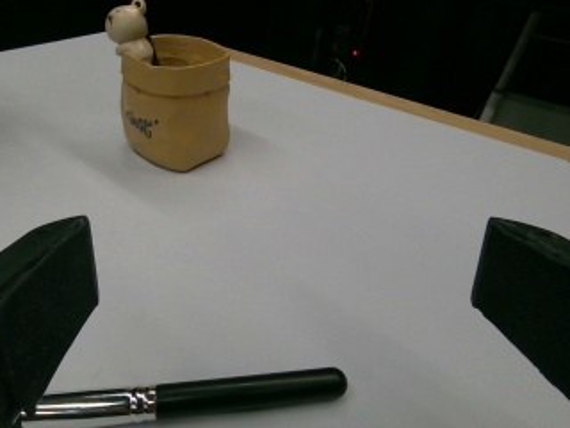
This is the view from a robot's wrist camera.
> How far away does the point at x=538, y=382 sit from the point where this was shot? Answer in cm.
17.6 centimeters
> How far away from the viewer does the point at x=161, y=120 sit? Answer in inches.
10.0 inches
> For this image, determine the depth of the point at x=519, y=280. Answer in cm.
8.2 centimeters
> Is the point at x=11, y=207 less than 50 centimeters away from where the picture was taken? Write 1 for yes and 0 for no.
1
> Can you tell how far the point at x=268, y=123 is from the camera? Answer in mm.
358 millimeters
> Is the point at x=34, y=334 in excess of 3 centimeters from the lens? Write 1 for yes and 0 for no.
1
